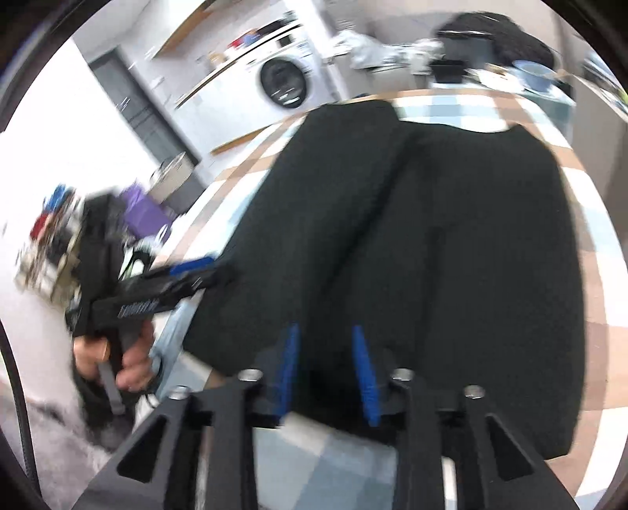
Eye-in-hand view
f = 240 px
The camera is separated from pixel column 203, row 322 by twenty-one centimetres.
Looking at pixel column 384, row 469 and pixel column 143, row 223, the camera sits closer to pixel column 384, row 469.
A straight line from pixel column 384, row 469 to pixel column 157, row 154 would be three hundred twenty-eight centimetres long.
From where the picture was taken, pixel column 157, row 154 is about two hundred sixteen centimetres away.
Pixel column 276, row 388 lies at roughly seven centimetres from the camera.
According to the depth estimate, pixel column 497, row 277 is thirteen centimetres from the camera.
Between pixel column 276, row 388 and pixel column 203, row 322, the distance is eighteen centimetres.
